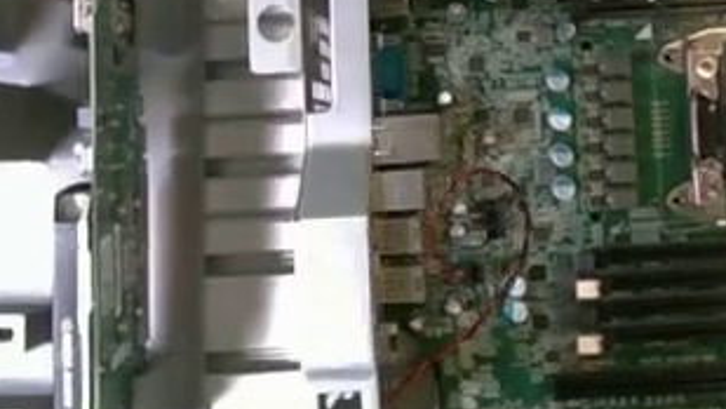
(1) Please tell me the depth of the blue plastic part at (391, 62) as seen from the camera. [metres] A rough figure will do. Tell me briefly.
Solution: Maybe 0.36 m.
